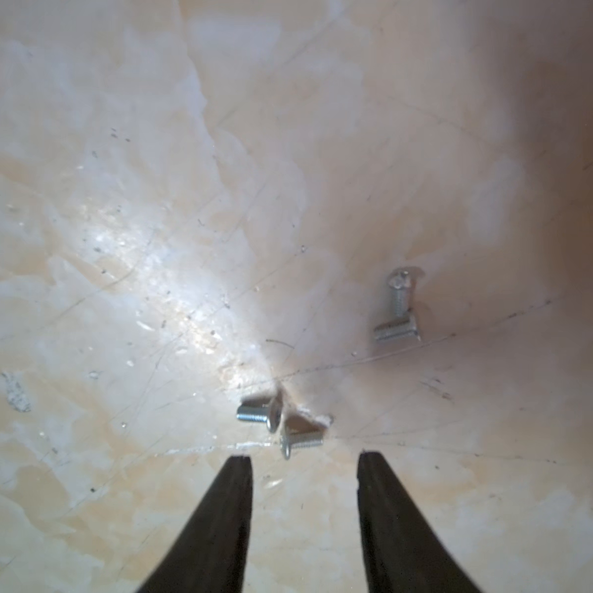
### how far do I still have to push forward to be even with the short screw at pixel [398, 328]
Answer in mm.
approximately 42 millimeters

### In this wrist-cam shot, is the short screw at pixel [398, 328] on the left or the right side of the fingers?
right

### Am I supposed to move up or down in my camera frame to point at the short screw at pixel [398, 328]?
up

